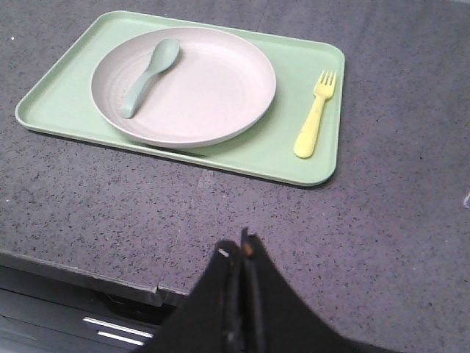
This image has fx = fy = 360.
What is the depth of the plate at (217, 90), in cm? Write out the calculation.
Real size ≈ 22.1 cm
Edge pixels: (91, 87), (275, 87)
Size in pixels = 275 − 91 = 184 px
Distance from the camera = focal length × real size / size in pixels = 360 × 22.1 / 184 = 43.2 cm
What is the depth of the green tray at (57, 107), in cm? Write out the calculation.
Real size ≈ 37.9 cm
Edge pixels: (52, 67), (339, 119)
Size in pixels = √((339 − 52)² + (119 − 67)²) = 292 px
Distance from the camera = focal length × real size / size in pixels = 360 × 37.9 / 292 = 46.7 cm
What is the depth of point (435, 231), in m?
0.357
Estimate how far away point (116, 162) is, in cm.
40.0
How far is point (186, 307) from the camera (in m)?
0.076
